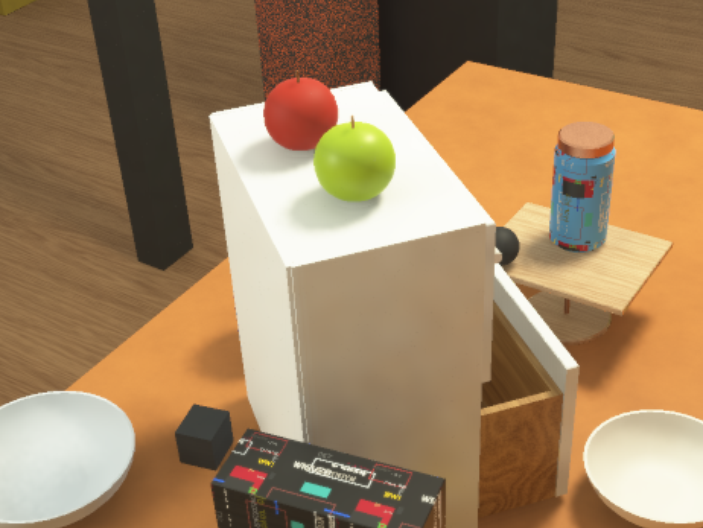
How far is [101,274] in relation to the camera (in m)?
2.552

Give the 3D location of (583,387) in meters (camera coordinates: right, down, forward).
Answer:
(0.247, 0.131, 1.203)

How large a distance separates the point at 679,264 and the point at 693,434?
1.100ft

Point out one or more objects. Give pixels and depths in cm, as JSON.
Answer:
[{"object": "block", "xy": [204, 437], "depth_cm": 110.4}, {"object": "bowl", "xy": [665, 469], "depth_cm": 109.4}, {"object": "jar", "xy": [582, 186], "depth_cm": 119.1}]

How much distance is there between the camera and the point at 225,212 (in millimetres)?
1054

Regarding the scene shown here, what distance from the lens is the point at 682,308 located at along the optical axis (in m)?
1.306

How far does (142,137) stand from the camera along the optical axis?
235.5 cm

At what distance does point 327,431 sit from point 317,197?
191 mm

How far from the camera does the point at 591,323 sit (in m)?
1.278

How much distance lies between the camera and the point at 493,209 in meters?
1.498

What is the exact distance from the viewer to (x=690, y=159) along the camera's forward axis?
1.579 m

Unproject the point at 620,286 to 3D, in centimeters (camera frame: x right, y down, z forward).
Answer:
(28.2, 2.4, 119.1)

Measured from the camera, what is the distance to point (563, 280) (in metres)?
1.205
